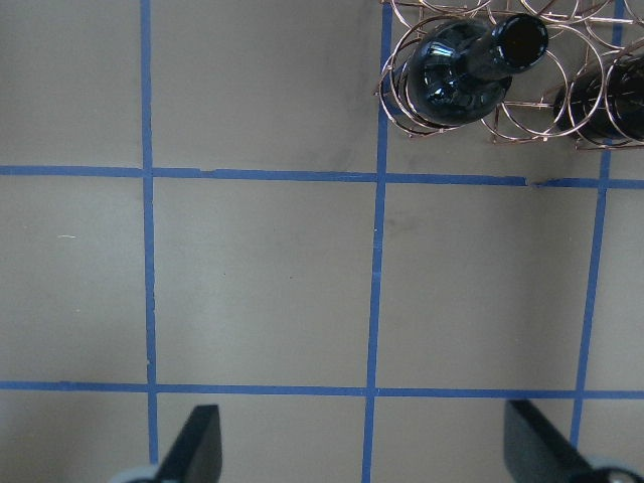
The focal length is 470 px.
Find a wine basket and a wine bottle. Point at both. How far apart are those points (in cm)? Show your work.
Wine basket: pixel (591, 29), depth ≈ 47.0 cm
Wine bottle: pixel (461, 67), depth ≈ 28.7 cm
Gap across the image ≈ 21.4 cm
Depth gap = 47.0 - 28.7 = 18.3 cm
Total distance = √(gap across the image² + depth gap²) = √(21.4² + 18.3²) = 28.2 cm
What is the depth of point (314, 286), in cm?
50.5
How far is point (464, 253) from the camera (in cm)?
50.3
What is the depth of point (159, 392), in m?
0.519
